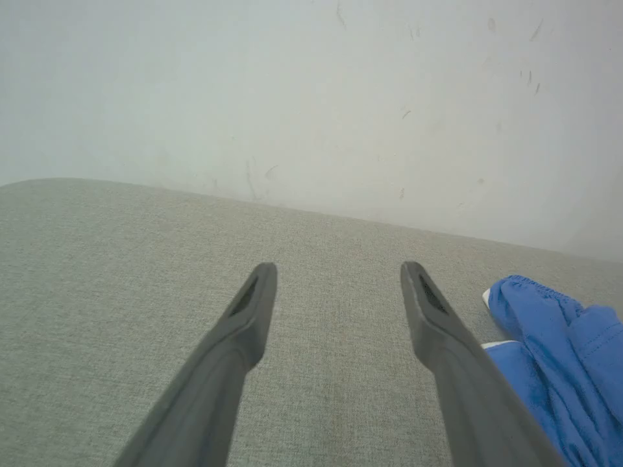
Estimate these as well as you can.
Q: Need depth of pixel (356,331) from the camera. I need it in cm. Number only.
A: 24
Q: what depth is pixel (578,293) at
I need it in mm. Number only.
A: 306
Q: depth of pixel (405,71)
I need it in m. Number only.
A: 0.45
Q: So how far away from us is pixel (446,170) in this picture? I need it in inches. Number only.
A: 20
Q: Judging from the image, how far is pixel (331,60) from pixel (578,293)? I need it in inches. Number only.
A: 17
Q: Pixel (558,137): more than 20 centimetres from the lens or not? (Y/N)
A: Y
